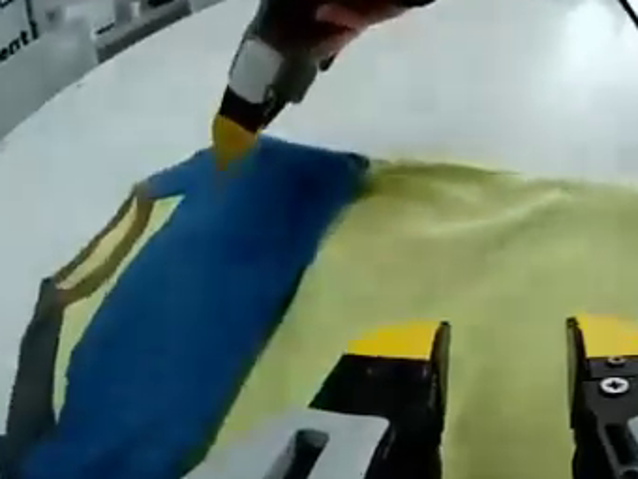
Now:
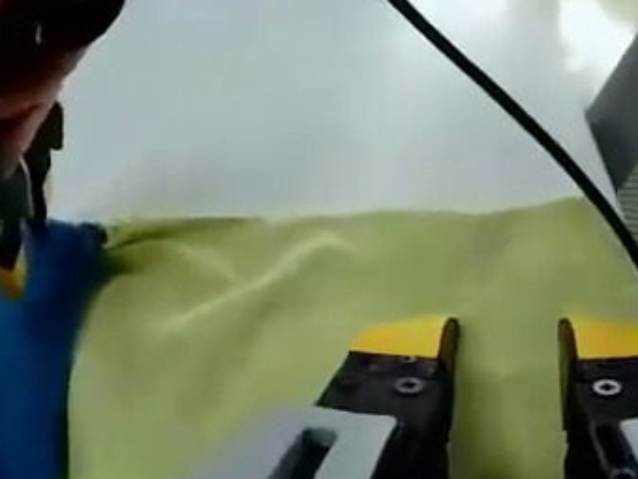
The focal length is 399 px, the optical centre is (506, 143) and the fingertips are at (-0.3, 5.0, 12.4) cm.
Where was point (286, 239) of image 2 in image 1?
[528, 189]
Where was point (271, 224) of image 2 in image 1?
[514, 179]
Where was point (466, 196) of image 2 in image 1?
out of view
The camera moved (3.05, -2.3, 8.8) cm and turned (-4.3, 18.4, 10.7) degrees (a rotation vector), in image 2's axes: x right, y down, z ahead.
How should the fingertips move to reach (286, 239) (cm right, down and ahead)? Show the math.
In image 1: (528, 189)
Lens distortion: too large to triangulate
Estimated depth ≈ 14.2 cm
Right of the camera ≈ -9.0 cm
Down from the camera ≈ 3.9 cm
Offset = (right, down, depth) − fingertips = (-9.0, 3.9, 14.2) − (-0.3, 5.0, 12.4) = (-8.7, -1.1, 1.8) cm
Would the fingertips close on that exact spot? no
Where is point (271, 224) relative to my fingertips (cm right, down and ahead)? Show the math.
In image 1: (514, 179)
Lens distortion: too large to triangulate
Estimated depth ≈ 14.7 cm
Right of the camera ≈ -10.1 cm
Down from the camera ≈ 3.4 cm
Offset = (right, down, depth) − fingertips = (-10.1, 3.4, 14.7) − (-0.3, 5.0, 12.4) = (-9.8, -1.6, 2.3) cm
Would the fingertips close on that exact spot? no
